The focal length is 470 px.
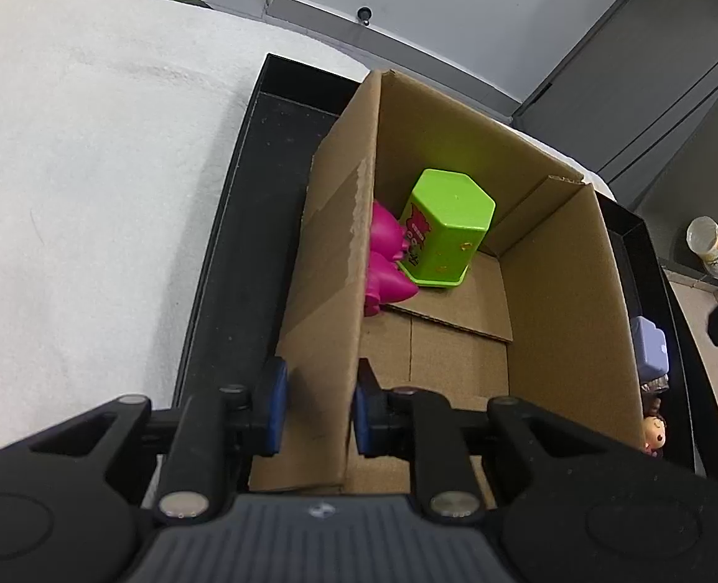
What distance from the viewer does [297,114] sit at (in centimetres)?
32.0

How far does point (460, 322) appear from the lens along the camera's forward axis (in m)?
0.28

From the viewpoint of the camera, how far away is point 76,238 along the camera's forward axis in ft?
0.69

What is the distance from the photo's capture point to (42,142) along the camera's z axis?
22.0 cm

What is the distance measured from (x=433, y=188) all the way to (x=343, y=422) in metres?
0.16

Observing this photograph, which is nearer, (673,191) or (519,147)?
(519,147)

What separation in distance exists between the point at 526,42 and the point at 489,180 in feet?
4.35

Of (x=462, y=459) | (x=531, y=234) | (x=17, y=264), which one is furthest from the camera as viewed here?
(x=531, y=234)

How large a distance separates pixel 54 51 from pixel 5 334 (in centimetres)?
21.6

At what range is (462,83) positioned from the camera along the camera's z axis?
4.672 feet

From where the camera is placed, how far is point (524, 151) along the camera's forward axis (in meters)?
0.26

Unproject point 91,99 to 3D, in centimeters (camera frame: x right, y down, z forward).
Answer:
(-17.4, -12.5, 24.9)

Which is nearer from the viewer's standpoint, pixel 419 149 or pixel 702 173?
pixel 419 149

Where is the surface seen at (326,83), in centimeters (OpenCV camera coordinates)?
(-2.2, -15.3, 31.9)

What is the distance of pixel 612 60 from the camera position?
1.13 metres

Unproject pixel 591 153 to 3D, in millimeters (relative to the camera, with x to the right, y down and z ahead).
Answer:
(686, -388, 1191)

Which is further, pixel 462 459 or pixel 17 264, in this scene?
pixel 17 264

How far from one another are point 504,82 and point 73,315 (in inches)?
61.85

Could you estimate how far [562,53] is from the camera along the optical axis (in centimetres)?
129.7

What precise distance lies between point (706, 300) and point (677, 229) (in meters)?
0.15

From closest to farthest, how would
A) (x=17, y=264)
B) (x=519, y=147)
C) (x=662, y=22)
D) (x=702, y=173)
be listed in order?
1. (x=17, y=264)
2. (x=519, y=147)
3. (x=702, y=173)
4. (x=662, y=22)

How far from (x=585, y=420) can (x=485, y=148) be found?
16.3 cm

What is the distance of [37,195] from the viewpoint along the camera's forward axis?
0.677ft
